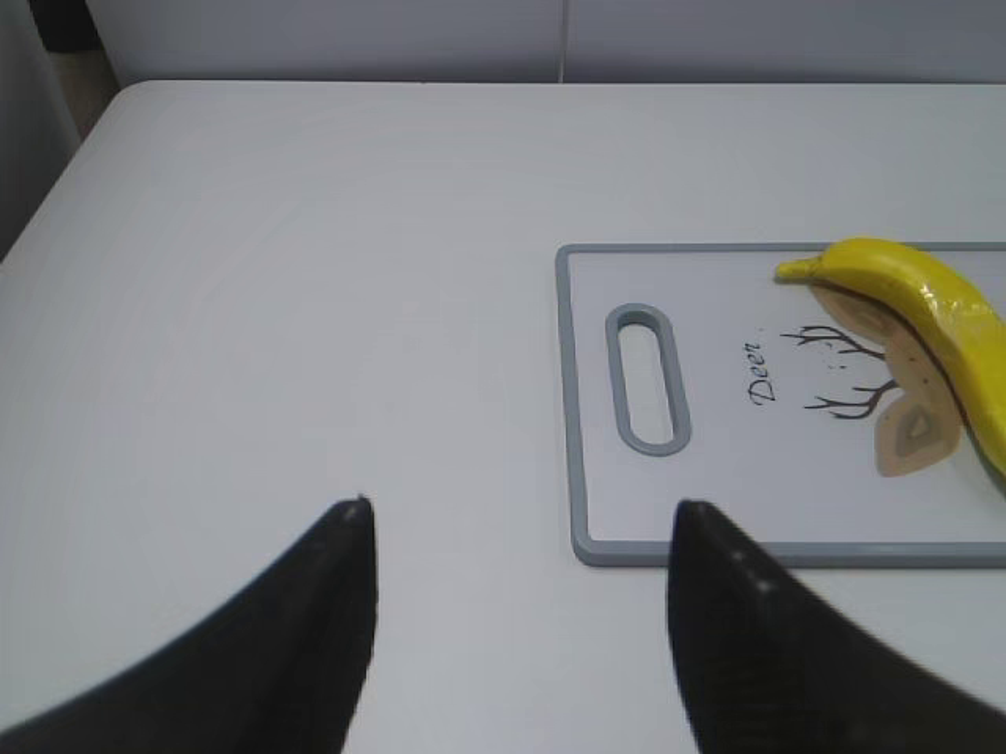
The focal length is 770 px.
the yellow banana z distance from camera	42.1 centimetres
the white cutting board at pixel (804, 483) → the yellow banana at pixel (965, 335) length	12.6 centimetres
